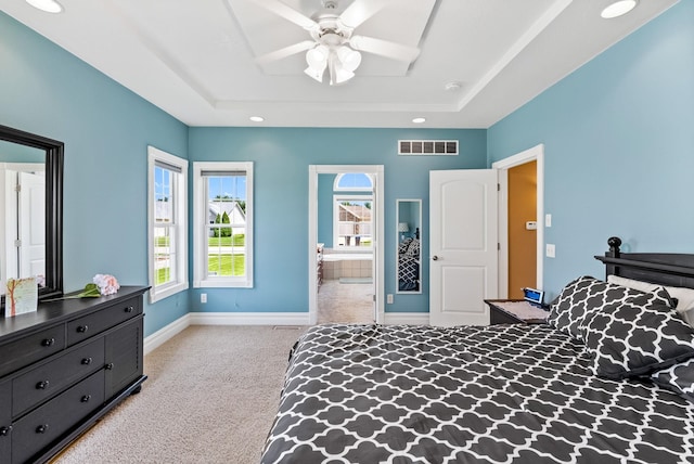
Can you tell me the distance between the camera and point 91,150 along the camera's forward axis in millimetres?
2529

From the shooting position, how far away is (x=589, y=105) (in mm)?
2326

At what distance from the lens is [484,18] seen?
2023 millimetres

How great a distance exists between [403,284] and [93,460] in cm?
325

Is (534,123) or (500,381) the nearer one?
(500,381)

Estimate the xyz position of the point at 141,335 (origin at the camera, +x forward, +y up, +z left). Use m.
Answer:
(2.52, -0.83, 1.65)

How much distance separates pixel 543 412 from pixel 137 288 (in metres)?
2.77

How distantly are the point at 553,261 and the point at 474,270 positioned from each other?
3.28 ft

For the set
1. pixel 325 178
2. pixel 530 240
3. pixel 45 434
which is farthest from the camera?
pixel 325 178

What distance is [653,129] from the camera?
72.8 inches

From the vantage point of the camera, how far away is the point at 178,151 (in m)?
3.81

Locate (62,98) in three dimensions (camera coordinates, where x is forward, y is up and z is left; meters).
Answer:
(2.27, 0.97, 2.06)

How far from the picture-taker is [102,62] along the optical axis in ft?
7.98

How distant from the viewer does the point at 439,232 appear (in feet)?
12.4

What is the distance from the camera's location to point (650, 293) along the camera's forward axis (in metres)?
1.48

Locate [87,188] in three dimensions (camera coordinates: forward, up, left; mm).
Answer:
(2494, 349, 2065)

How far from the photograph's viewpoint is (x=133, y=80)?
108 inches

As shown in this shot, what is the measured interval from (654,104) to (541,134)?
3.53ft

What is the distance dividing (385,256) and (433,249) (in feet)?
2.02

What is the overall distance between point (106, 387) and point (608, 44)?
4107mm

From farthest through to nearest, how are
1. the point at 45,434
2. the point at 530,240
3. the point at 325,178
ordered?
the point at 325,178 > the point at 530,240 > the point at 45,434

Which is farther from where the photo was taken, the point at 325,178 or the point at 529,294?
the point at 325,178
